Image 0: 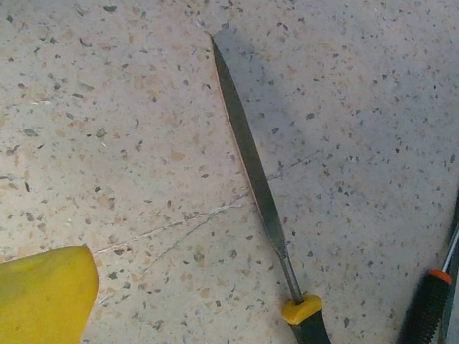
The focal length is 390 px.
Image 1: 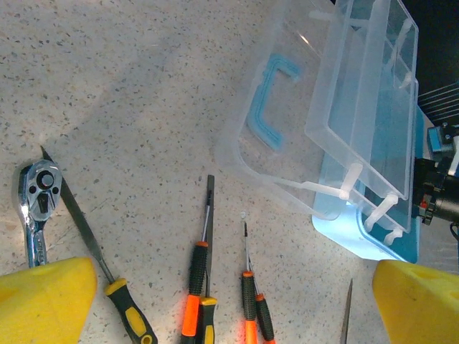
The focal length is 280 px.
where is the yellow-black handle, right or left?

left

